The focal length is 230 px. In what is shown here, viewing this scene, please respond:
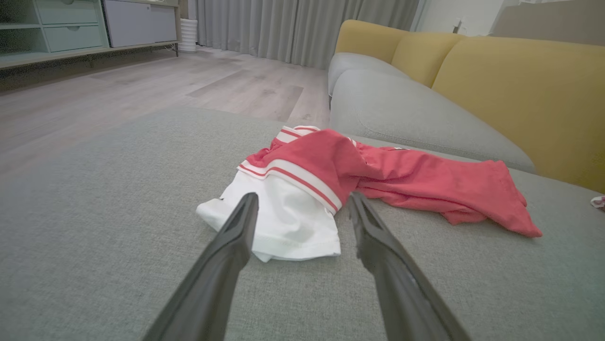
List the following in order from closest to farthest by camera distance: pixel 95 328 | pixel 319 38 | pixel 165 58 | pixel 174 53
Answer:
pixel 95 328
pixel 165 58
pixel 174 53
pixel 319 38

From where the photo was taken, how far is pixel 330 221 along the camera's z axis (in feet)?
0.684

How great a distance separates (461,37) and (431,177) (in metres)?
1.631

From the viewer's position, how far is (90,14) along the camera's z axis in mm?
1457

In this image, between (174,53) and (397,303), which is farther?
(174,53)

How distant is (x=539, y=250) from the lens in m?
0.236

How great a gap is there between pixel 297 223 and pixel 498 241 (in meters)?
0.218

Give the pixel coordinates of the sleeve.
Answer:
(283, 218)

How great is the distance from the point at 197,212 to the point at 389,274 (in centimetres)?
17.0

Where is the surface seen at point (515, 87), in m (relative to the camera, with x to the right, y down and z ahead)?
(0.784, -0.343, 0.813)

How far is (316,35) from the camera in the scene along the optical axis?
10.612ft

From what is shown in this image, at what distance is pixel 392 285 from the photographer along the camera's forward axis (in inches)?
2.62

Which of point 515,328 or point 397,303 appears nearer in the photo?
point 397,303

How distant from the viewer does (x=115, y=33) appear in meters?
1.677

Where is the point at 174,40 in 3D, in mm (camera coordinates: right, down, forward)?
(-1360, -1496, 2397)

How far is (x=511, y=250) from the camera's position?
231mm

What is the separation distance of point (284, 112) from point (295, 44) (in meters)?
2.311

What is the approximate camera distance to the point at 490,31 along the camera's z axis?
4.811 feet

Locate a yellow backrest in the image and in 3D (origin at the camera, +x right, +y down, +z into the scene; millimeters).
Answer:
(520, 95), at (773, -303, 785)
